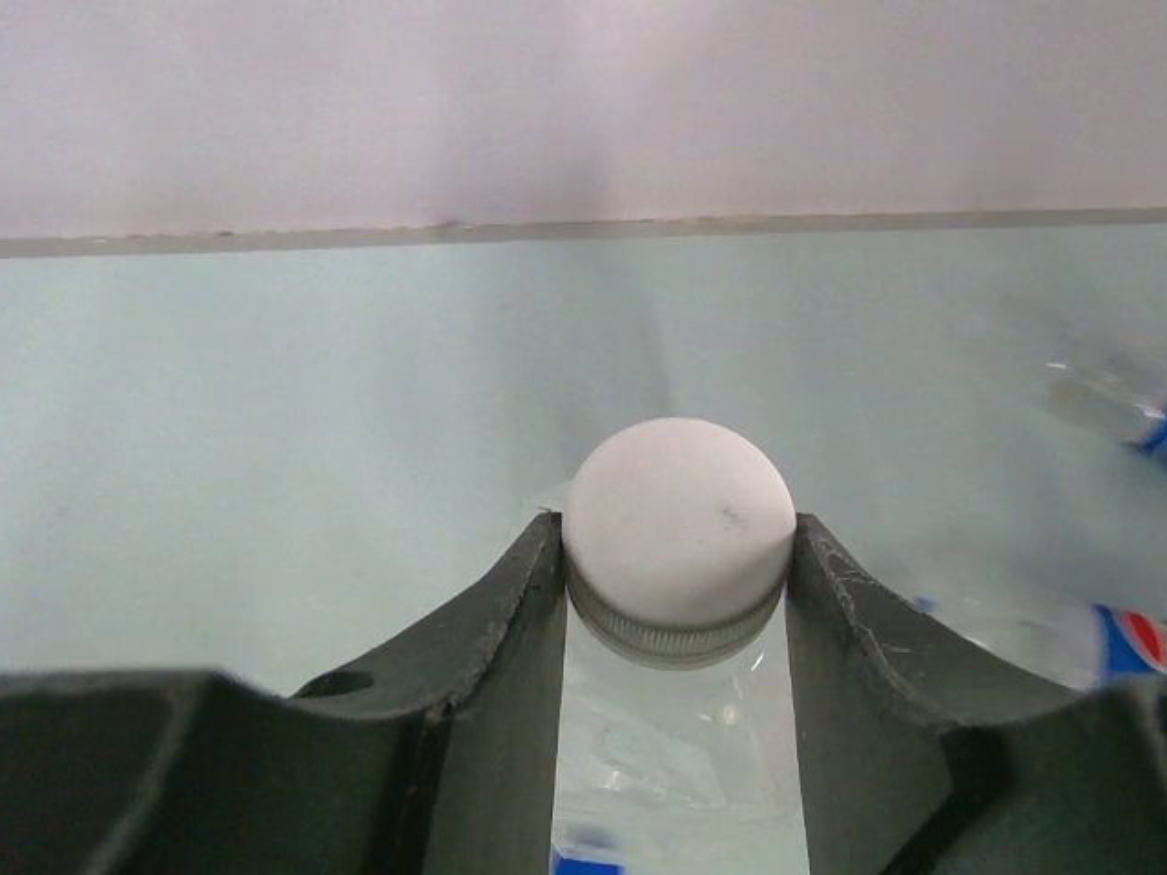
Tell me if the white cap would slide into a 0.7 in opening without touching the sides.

no

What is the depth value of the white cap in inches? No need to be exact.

5

